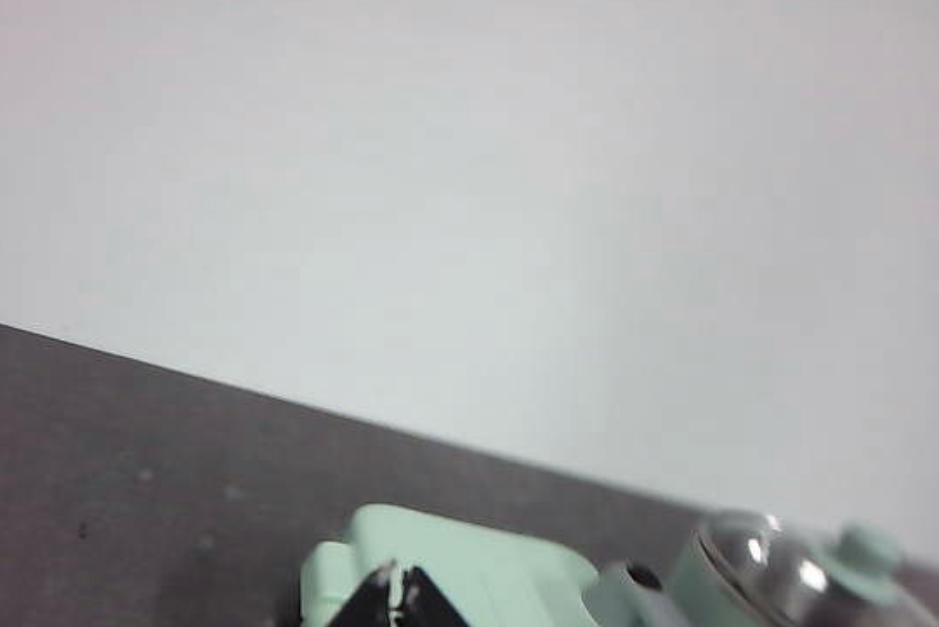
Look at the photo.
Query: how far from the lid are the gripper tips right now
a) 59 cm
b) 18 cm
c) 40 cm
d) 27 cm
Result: c
